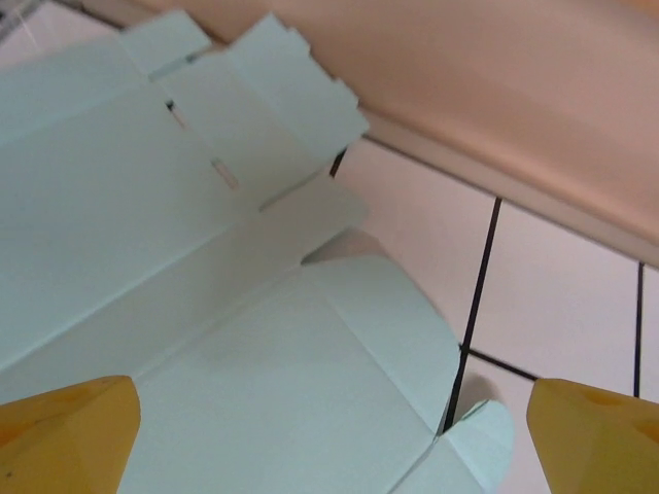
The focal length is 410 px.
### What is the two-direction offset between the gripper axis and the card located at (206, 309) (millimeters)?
left by 59 mm / down by 39 mm

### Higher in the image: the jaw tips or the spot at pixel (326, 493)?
the jaw tips

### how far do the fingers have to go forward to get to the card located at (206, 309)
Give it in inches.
~3.6 in

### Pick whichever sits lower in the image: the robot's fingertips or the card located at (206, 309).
the robot's fingertips

